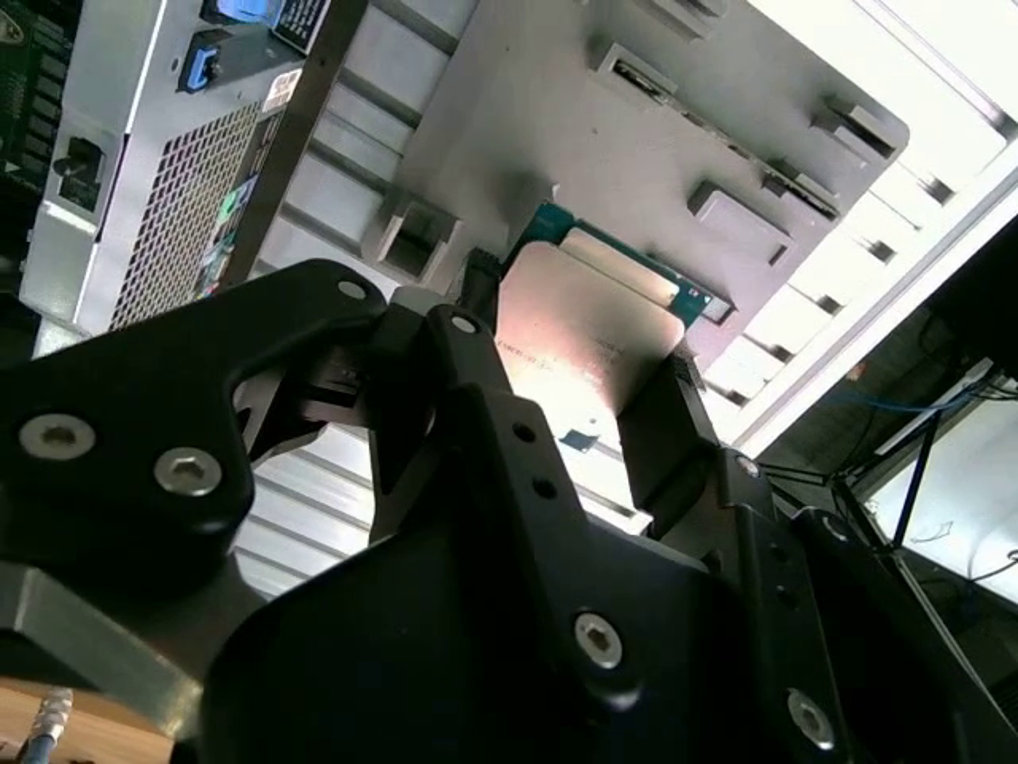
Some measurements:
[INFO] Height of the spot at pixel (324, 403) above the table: 0.254 meters
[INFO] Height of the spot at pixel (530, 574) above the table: 0.295 meters
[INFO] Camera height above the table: 0.341 meters
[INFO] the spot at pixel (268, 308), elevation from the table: 0.256 meters
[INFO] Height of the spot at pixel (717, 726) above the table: 0.303 meters
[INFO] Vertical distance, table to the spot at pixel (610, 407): 0.213 meters
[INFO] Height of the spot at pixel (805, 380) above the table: 0.000 meters
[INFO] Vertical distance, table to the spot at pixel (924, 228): 0.000 meters
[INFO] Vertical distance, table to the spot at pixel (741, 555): 0.278 meters
